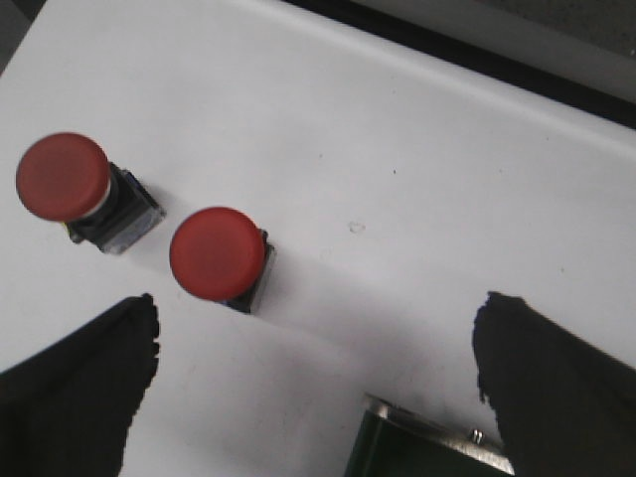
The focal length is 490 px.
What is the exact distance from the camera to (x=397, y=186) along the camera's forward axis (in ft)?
0.933

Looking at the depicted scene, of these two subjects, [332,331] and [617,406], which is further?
[332,331]

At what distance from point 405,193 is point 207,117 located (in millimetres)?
127

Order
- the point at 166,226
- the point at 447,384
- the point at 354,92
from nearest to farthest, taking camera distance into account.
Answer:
the point at 447,384, the point at 166,226, the point at 354,92

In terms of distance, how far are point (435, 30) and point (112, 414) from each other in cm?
27.9

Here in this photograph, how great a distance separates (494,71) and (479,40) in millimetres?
23

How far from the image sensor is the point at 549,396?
8.3 cm

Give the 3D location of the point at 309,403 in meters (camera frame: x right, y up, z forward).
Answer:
(-0.005, -0.097, 0.254)

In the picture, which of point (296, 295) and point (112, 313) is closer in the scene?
point (112, 313)

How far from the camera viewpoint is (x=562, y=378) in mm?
79

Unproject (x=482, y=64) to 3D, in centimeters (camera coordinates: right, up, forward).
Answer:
(10.0, 9.3, 30.1)

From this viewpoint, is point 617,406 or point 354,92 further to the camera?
point 354,92

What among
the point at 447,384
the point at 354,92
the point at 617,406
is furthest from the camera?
the point at 354,92

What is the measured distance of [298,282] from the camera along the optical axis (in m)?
0.270

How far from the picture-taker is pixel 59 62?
0.989 ft

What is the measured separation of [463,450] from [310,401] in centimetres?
9.1

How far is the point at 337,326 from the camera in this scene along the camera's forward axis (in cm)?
26.4

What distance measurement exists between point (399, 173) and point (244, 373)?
0.141 meters

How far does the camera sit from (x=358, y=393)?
25.5 centimetres

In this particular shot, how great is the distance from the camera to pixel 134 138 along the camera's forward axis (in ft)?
0.949

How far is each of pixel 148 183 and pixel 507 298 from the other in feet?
0.750

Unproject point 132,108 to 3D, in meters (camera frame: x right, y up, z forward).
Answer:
(-0.112, 0.065, 0.294)

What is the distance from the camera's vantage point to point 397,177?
0.938 feet
